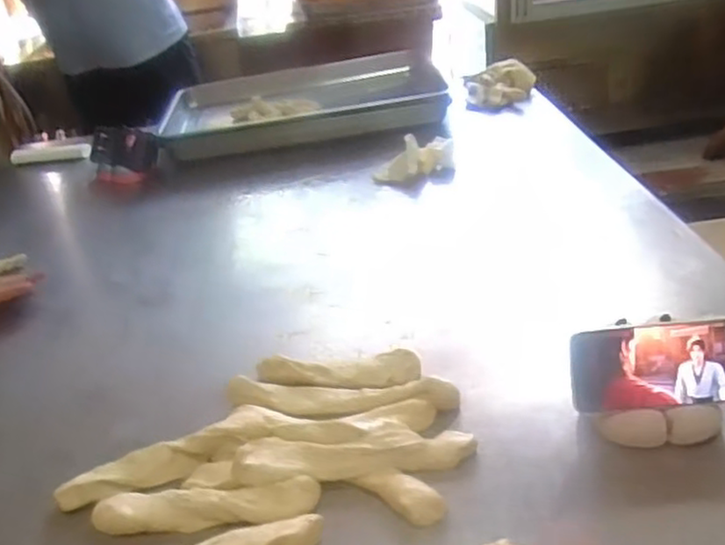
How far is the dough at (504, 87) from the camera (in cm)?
155.8
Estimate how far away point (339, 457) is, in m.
0.60
